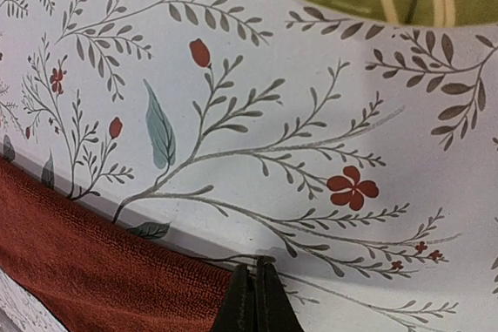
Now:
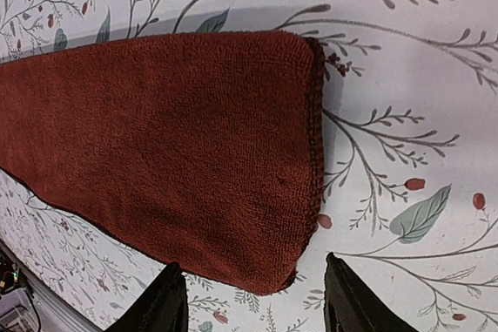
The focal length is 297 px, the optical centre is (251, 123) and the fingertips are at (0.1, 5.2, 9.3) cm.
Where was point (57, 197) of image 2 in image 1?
[20, 280]
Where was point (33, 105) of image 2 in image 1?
out of view
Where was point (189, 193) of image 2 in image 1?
out of view
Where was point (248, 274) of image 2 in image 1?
out of view
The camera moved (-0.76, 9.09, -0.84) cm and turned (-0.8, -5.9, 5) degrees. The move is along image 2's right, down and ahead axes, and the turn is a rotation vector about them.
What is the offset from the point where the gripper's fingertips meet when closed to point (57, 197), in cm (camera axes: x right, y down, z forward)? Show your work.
Match in image 1: (20, 280)
Lens distortion: too large to triangulate
Depth by eye ≈ 22.6 cm
Right of the camera ≈ -17.8 cm
Down from the camera ≈ 6.7 cm
Offset = (right, down, depth) - fingertips = (-17.8, 6.7, 22.6) - (0.1, 5.2, 9.3) = (-17.9, 1.5, 13.3) cm
Between the fingers? no
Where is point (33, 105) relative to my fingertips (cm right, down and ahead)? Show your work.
Match in image 1: out of view, so can't triangulate
Depth by eye ≈ 21.6 cm
Right of the camera ≈ -19.5 cm
Down from the camera ≈ -1.6 cm
Offset = (right, down, depth) - fingertips = (-19.5, -1.6, 21.6) - (0.1, 5.2, 9.3) = (-19.6, -6.8, 12.3) cm
Between the fingers? no
